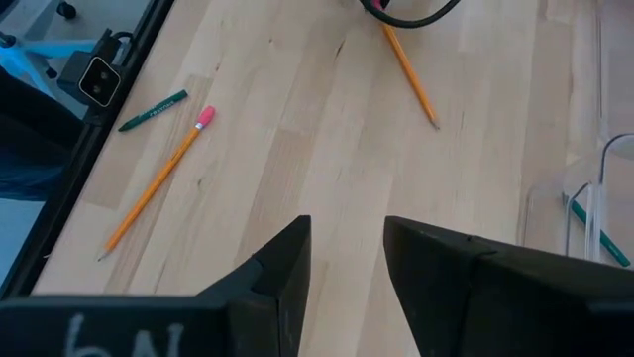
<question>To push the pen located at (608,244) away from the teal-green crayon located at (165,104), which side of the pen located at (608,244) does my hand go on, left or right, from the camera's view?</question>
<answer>left</answer>
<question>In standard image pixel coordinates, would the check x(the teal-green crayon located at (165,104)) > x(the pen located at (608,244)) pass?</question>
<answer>no</answer>
